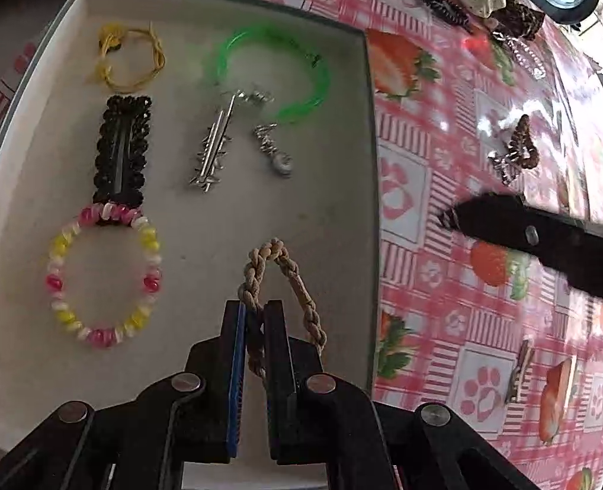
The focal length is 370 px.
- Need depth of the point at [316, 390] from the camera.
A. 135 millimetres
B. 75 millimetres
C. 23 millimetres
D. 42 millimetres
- B.
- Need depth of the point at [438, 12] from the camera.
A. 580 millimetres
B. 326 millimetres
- B.
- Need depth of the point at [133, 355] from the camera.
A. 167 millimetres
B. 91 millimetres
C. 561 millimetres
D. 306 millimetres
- A.
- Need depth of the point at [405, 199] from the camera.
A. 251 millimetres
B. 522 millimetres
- A.
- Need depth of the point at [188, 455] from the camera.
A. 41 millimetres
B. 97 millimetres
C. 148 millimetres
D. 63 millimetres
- D.
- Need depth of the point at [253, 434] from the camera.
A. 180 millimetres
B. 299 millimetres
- A.
